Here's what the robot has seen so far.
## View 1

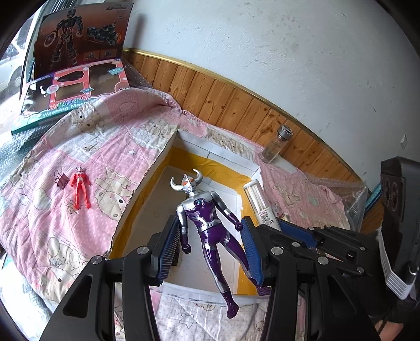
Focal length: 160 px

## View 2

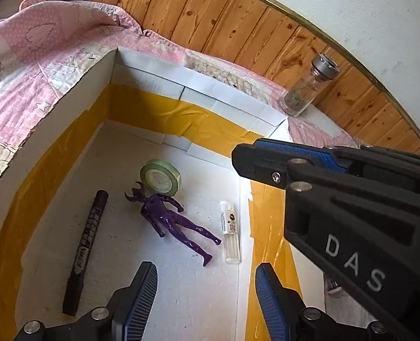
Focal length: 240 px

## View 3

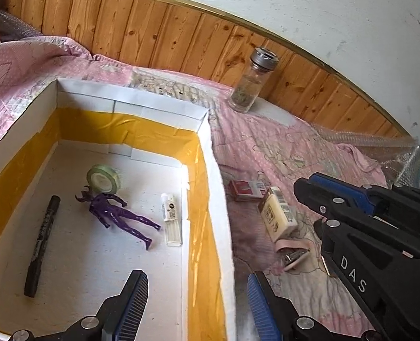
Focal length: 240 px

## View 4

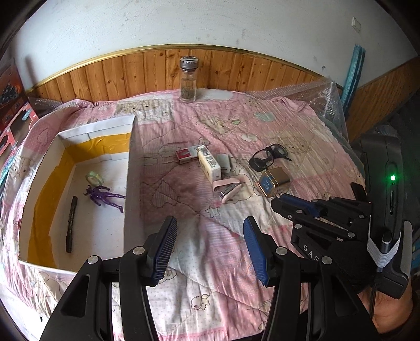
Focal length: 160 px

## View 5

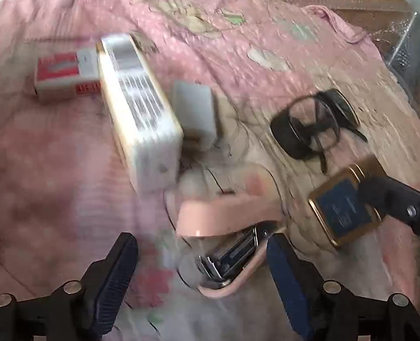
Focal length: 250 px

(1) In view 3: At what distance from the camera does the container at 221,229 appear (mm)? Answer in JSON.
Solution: {"result_mm": 204}
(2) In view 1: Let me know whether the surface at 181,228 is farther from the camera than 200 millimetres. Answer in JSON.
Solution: {"result": false}
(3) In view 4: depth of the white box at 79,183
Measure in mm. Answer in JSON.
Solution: {"result_mm": 309}
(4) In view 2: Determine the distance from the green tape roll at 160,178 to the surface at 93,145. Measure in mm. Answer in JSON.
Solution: {"result_mm": 106}
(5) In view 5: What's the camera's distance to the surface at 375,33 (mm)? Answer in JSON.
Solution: {"result_mm": 562}
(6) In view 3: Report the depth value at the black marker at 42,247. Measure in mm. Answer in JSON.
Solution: {"result_mm": 219}
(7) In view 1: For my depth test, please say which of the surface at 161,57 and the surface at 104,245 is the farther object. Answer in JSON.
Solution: {"result": "surface at 161,57"}
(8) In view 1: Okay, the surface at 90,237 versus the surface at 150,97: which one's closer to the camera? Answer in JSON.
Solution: {"result": "surface at 90,237"}
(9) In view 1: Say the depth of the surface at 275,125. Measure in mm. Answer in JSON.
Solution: {"result_mm": 681}
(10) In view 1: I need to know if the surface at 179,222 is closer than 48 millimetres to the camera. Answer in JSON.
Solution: {"result": false}
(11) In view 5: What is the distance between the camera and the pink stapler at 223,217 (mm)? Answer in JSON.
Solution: {"result_mm": 115}
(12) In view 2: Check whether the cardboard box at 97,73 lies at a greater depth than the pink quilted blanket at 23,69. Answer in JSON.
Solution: {"result": false}
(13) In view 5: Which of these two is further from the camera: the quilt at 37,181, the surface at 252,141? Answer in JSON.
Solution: {"result": "surface at 252,141"}
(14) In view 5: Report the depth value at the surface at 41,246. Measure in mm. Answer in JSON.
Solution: {"result_mm": 98}
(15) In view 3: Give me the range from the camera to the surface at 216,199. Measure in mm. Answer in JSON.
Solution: {"result_mm": 231}
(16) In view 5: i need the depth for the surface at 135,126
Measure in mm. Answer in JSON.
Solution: {"result_mm": 94}
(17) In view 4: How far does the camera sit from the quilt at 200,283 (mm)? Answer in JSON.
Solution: {"result_mm": 225}
